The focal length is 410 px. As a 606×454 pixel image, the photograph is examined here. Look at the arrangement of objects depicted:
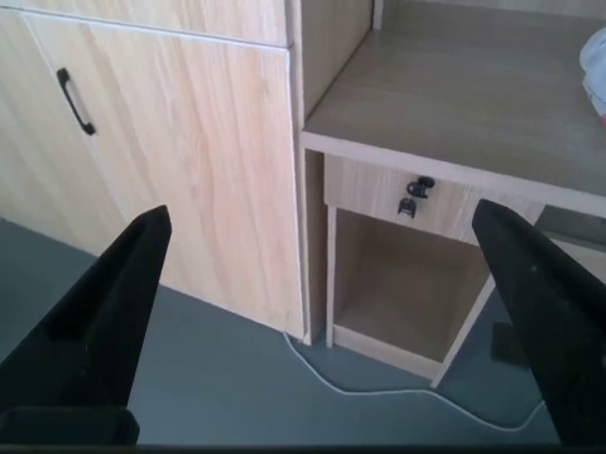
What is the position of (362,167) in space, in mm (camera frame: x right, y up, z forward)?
(82, 81, 581)

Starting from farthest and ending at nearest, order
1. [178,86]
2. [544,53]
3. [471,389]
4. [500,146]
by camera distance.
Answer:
1. [471,389]
2. [544,53]
3. [178,86]
4. [500,146]

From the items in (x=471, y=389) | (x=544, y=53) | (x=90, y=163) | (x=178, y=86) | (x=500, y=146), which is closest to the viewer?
(x=500, y=146)

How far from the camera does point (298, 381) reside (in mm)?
1031

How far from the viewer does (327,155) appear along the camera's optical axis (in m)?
0.59

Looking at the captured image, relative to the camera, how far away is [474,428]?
97.4 centimetres

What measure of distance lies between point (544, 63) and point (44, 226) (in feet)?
4.08

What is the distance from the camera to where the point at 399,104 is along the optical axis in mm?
602

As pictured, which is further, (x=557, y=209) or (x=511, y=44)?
(x=511, y=44)

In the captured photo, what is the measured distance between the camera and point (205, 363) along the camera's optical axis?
1055 millimetres

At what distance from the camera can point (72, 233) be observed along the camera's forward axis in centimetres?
111.2

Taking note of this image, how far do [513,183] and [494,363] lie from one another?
2.356 feet

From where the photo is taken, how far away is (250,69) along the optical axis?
527 mm

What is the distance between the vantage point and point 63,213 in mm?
1039

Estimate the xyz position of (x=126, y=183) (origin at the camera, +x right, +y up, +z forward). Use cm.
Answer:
(-35.5, 8.6, 82.3)

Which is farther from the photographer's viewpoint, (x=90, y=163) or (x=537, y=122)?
(x=90, y=163)

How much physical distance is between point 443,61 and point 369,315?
59.0 centimetres

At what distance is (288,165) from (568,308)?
547mm

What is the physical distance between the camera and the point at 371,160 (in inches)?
21.80

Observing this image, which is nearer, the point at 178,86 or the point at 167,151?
the point at 178,86

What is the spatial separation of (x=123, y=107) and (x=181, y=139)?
10.8cm

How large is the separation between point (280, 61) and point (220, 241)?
0.43 m

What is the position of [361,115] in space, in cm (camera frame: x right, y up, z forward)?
(8.1, 15.4, 58.7)
